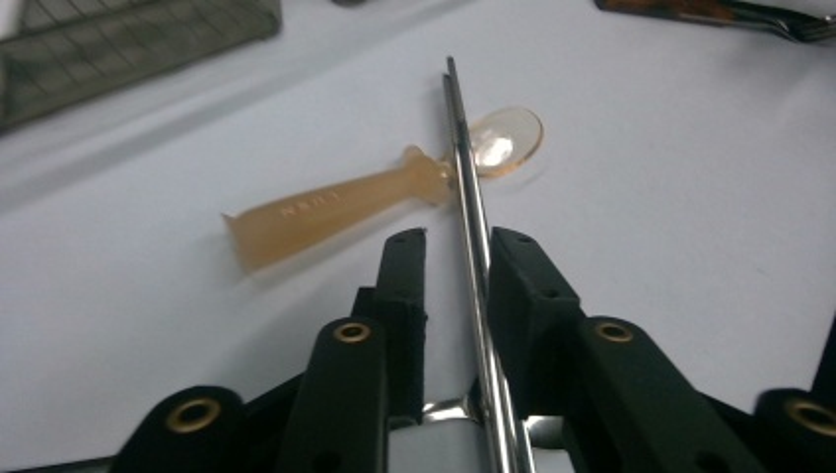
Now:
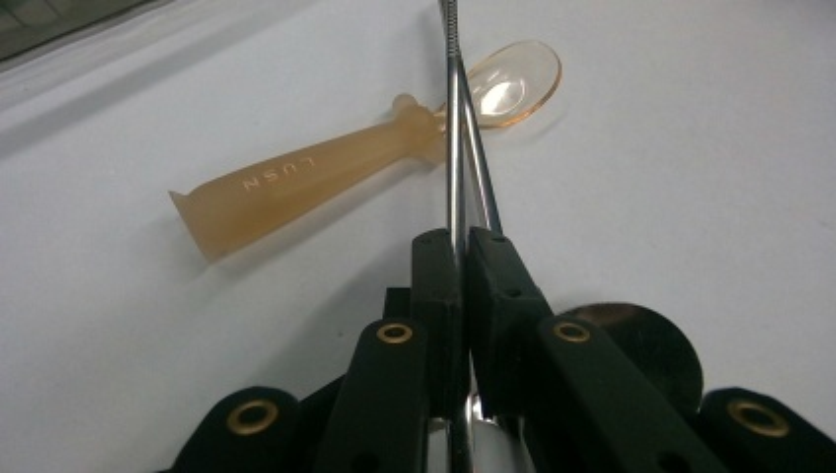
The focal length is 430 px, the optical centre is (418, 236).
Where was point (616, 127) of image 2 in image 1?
[588, 181]
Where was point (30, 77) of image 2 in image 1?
[103, 115]
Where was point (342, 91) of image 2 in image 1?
[359, 140]
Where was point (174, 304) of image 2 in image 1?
[214, 307]
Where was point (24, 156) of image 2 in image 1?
[95, 179]
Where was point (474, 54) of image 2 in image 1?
[471, 114]
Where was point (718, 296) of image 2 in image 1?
[670, 326]
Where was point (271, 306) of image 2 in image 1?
[295, 314]
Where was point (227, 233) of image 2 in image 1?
[264, 250]
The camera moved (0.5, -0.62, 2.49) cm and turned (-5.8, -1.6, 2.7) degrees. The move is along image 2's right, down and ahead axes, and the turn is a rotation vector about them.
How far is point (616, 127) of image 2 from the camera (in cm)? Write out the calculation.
Match in image 1: (588, 181)
Lens distortion: small
Without the rotation = (588, 181) rotated by (5.8, 1.6, -2.7) degrees = (602, 127)
Disparity in x = 602 - 616 = -14 px
Pixels from centre = 602 - 418 = 184 px
Depth = (focal length · move right - pixels from centre · move ahead) / disparity = (430 · 0.5 - 184 · 2.49) / (-14) = (215 - 458.16) / (-14) = -243.16 / (-14) = 17.4 cm
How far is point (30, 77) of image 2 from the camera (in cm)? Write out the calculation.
Match in image 1: (103, 115)
Lens distortion: small
Without the rotation = (103, 115) rotated by (5.8, 1.6, -2.7) degrees = (105, 85)
Disparity in x = 105 - 30 = 75 px
Pixels from centre = 105 - 418 = -313 px
Depth = (focal length · move right - pixels from centre · move ahead) / disparity = (430 · 0.5 - (-313) · 2.49) / 75 = (215 - (-779.37)) / 75 = 994.37 / 75 = 13.3 cm
